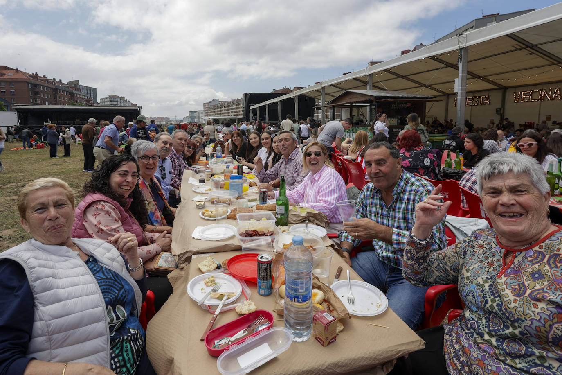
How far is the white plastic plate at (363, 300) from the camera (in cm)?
156.4
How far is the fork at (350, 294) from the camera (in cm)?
152.8
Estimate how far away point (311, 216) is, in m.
2.69
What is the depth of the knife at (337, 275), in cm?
178.4
